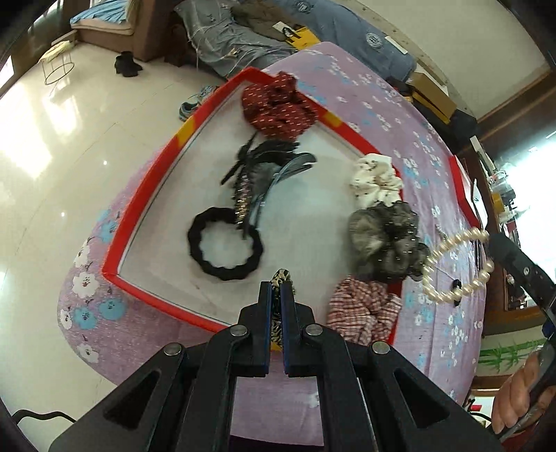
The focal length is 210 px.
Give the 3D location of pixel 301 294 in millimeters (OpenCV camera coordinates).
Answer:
(21, 53, 178)

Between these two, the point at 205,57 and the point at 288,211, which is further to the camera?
the point at 205,57

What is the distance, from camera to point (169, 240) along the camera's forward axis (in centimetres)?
14.4

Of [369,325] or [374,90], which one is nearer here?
[369,325]

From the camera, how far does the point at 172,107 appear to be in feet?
3.34

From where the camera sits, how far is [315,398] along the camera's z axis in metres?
0.15

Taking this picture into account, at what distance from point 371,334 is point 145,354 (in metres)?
0.19

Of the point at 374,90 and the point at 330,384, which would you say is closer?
the point at 330,384

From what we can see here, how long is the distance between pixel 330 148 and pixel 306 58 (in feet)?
0.91

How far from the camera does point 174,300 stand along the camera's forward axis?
13.5 centimetres

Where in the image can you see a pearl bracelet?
(455, 267)

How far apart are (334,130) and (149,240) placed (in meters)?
0.25

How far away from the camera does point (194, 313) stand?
0.14m

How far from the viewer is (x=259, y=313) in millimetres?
92

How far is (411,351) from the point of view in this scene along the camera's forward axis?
230mm

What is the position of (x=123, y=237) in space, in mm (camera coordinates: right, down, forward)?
(-102, 3, 116)

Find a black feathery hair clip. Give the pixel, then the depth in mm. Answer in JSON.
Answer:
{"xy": [263, 167], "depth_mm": 165}

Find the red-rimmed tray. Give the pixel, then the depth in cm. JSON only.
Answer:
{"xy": [139, 209], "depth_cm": 12.8}

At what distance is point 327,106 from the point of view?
0.30m

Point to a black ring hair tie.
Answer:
(225, 247)

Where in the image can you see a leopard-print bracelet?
[280,278]

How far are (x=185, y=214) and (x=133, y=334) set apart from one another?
101mm
